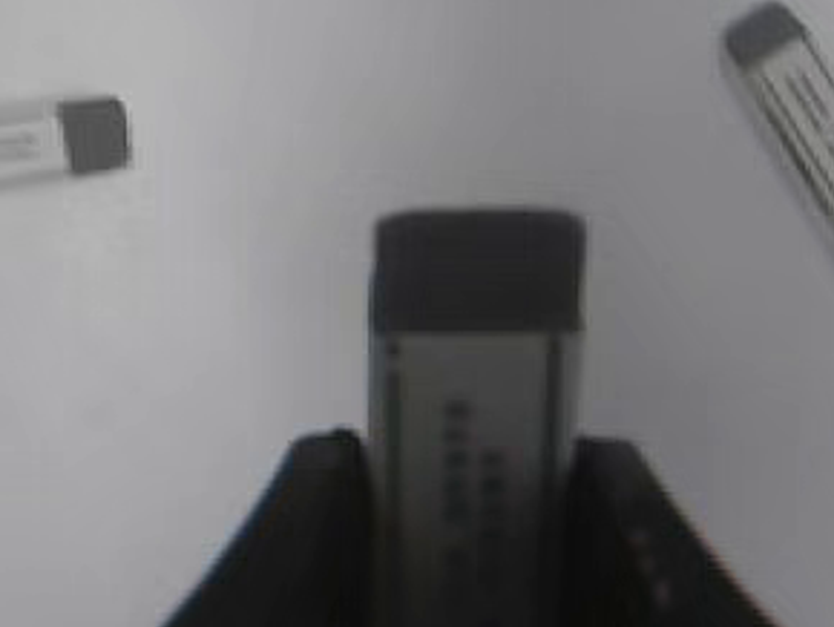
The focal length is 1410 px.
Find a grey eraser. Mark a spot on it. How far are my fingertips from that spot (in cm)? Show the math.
Where the fingertips would meet: pixel (463, 583), depth: about 12.0 cm
Grey eraser: pixel (481, 507), depth: about 11.2 cm
Forward = object depth - fingertip depth = 11.2 - 12.0 = -0.8 cm
Right of the fingertips: about 0.1 cm
Down from the fingertips: about -0.8 cm
Distance = sqrt(forward^2 + right^2 + down^2) = sqrt((-0.8)^2 + 0.1^2 + (-0.8)^2) = 1.1 cm
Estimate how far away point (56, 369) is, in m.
0.305
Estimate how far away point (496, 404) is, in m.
0.108
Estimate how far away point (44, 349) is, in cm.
30.5
